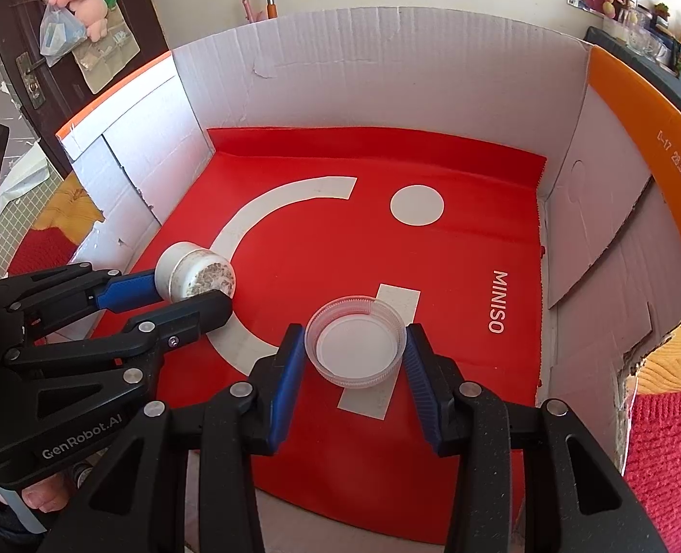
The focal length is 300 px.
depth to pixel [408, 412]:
11.1 cm
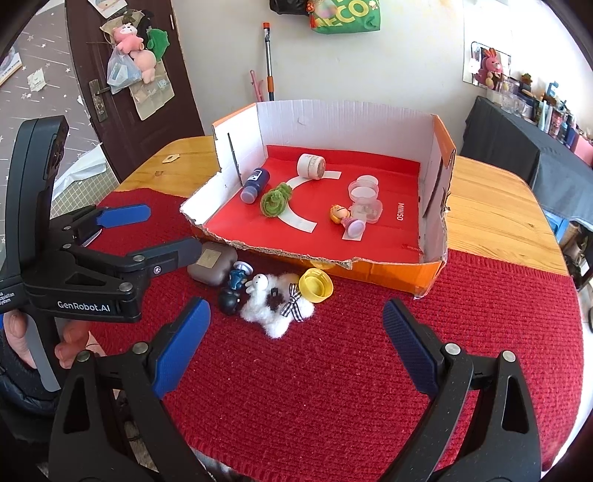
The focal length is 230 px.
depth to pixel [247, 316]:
19.0 cm
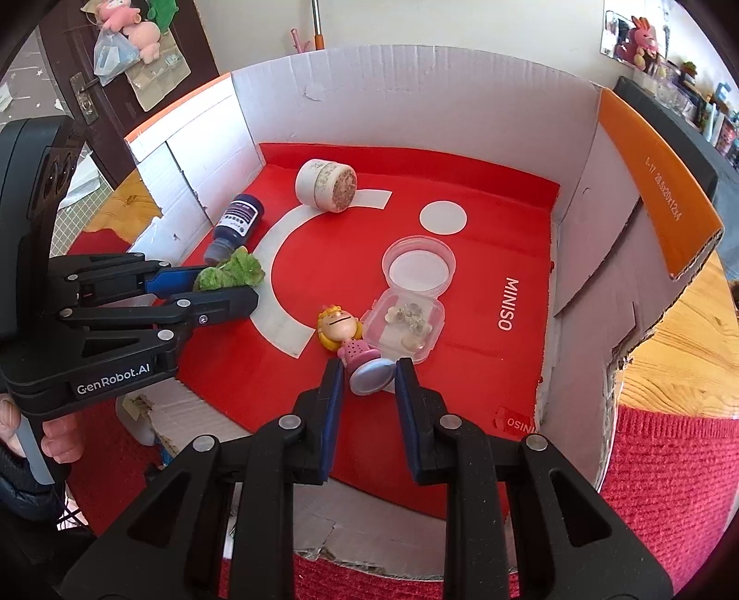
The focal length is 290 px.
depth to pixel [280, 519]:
4.2 cm
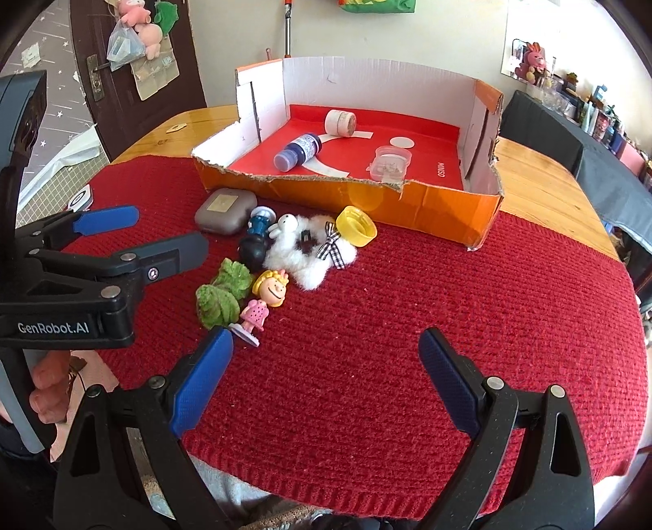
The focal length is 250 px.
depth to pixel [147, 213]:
23.4 cm
